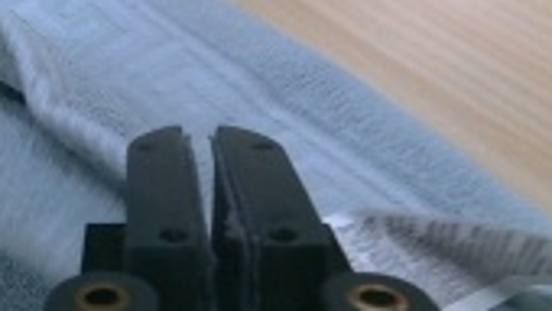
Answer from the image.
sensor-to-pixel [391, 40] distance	254 mm
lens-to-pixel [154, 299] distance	69 mm
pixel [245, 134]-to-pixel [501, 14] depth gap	142 mm
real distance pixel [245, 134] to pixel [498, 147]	127 mm
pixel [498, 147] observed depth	223 mm
